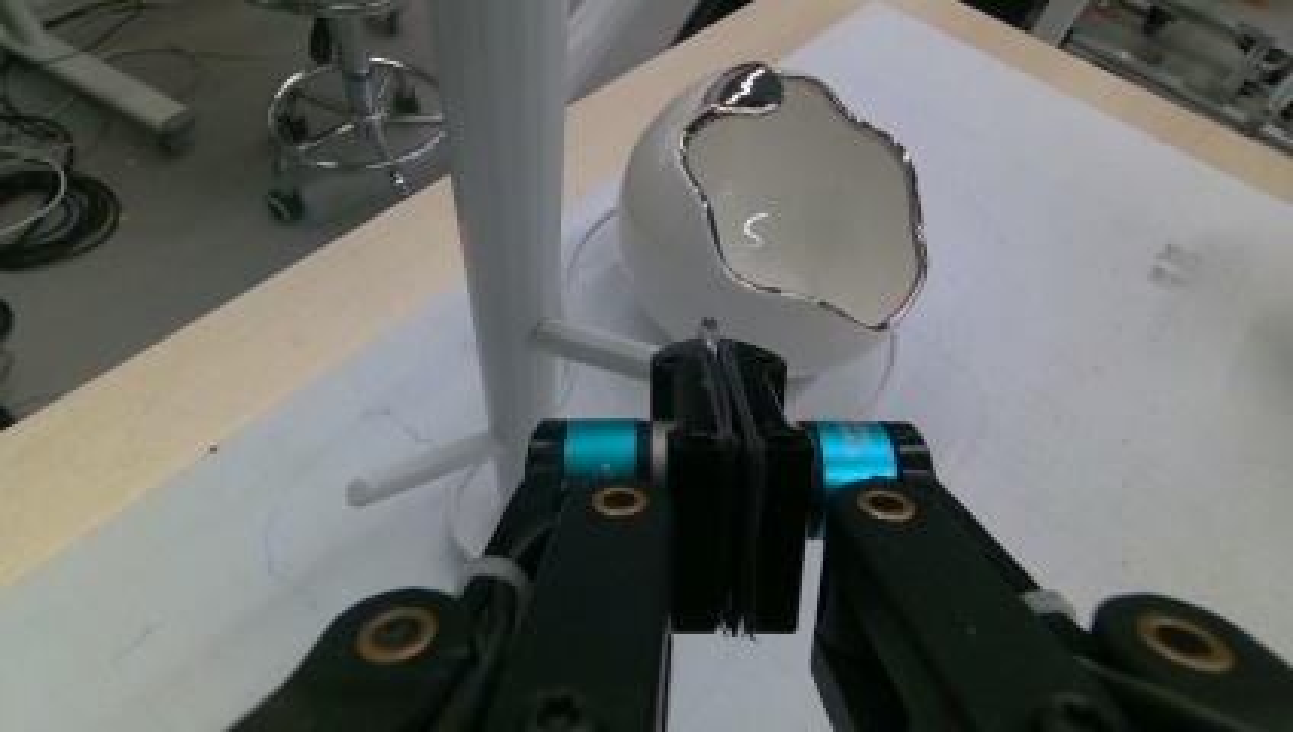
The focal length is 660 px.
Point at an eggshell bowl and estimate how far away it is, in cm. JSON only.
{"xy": [794, 230], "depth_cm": 32.1}
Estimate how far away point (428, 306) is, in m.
0.317
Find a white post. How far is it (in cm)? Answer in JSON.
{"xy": [498, 230], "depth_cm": 12.3}
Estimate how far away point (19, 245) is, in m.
1.072
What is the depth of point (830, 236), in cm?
31.8
